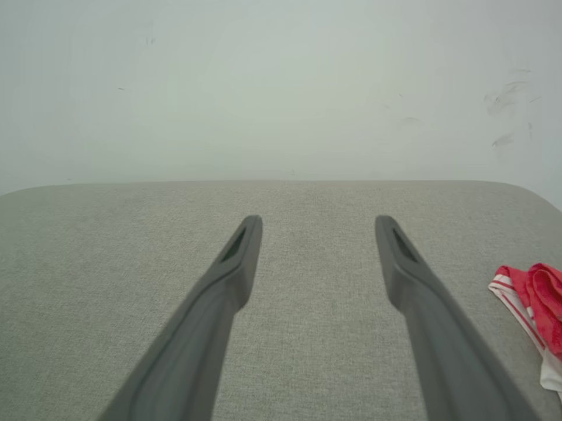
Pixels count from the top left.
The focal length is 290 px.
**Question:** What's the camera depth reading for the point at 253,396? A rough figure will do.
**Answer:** 23 centimetres.

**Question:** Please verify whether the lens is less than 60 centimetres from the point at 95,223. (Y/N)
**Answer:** Y.

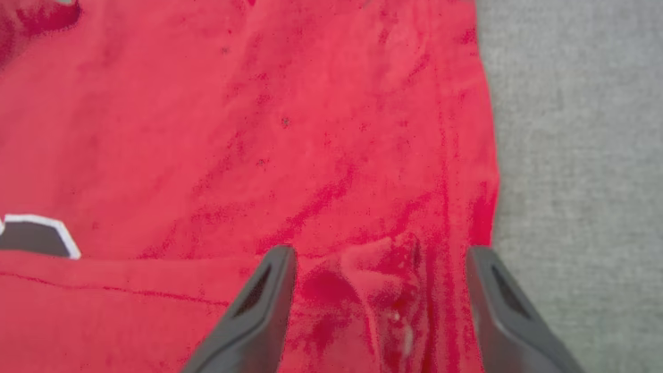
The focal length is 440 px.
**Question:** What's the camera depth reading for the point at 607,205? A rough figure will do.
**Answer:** 12 centimetres.

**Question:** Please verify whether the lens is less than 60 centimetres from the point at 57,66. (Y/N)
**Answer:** Y.

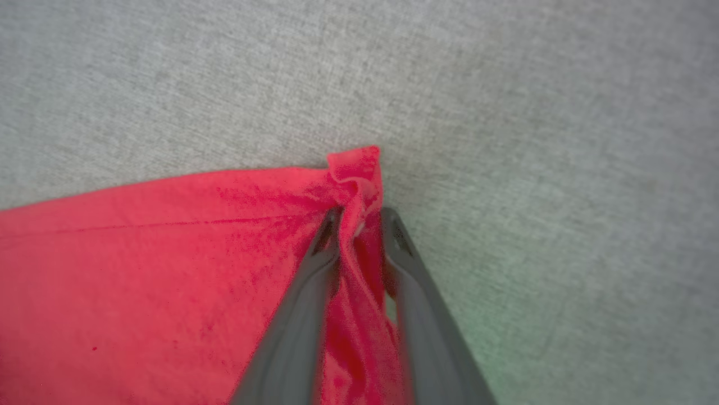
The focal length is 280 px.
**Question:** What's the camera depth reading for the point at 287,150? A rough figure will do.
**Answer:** 9 centimetres.

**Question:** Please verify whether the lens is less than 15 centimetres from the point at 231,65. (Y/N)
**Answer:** Y.

